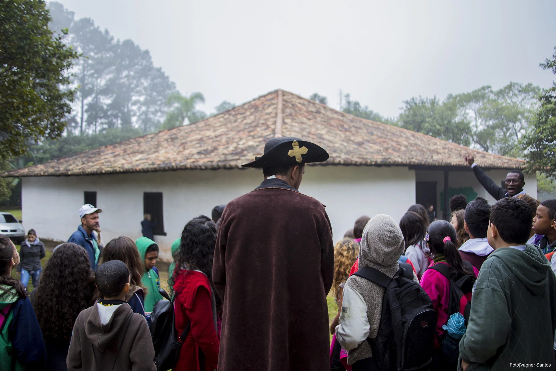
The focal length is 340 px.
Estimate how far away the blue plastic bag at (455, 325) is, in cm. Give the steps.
Edge pixels: (463, 316), (448, 334)
Physical span ~ 14.5 cm
Apparent span = sqrt((463 - 448)**2 + (334 - 316)**2) = 23 px
Depth = focal length * physical span / apparent span = 340 * 14.5 / 23 = 214.3 cm
